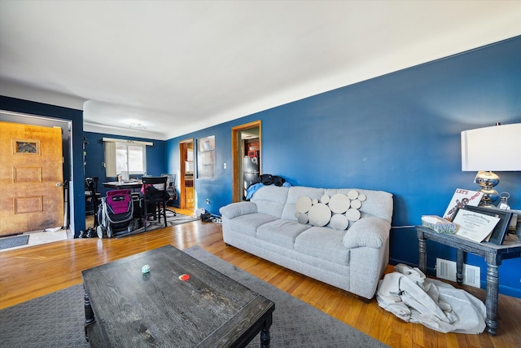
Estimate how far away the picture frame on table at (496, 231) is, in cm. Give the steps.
Opposite edges: (465, 206), (502, 244)
Physical size ≈ 39.4 cm
Size in the image = √((502 − 465)² + (244 − 206)²) = 53 px
Focal length ≈ 190 px
Depth = focal length × physical size ÷ size in the image = 190 × 39.4 ÷ 53 = 141.2 cm
